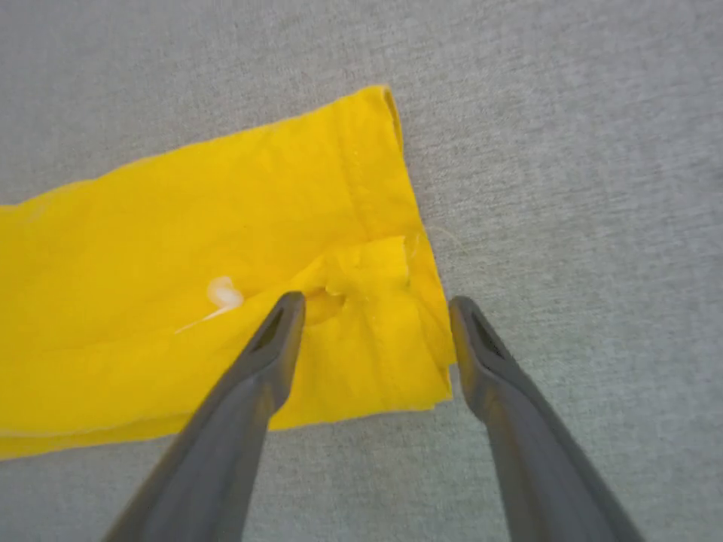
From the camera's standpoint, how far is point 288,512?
124 millimetres

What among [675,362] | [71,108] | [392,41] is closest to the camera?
[675,362]

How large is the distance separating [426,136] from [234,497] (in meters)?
0.107

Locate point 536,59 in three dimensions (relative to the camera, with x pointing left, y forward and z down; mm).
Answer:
(-54, 112, -65)

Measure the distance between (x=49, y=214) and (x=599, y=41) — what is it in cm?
19.7

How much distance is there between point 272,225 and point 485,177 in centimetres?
6.6

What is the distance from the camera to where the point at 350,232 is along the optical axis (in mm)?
109

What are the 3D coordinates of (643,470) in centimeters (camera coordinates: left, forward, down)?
(-7.8, 10.0, 5.5)

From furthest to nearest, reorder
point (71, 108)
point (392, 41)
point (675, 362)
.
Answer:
point (71, 108) → point (392, 41) → point (675, 362)

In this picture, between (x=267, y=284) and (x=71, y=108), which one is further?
(x=71, y=108)

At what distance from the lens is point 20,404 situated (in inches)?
5.20

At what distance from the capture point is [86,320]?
13.1cm

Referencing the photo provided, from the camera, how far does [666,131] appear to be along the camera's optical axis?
0.102 metres

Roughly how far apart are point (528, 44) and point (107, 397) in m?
0.179

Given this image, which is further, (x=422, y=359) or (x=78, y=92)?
(x=78, y=92)

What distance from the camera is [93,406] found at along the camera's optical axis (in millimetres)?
125

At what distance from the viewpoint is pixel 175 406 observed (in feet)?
0.395

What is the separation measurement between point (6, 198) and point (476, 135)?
0.678 feet

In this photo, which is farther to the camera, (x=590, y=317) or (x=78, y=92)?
(x=78, y=92)

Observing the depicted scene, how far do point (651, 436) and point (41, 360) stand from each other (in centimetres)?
20.2

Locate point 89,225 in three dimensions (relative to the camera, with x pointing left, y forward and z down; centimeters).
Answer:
(9.7, 13.1, -1.6)

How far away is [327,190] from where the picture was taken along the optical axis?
0.107 metres

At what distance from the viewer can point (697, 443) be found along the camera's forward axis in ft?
0.319
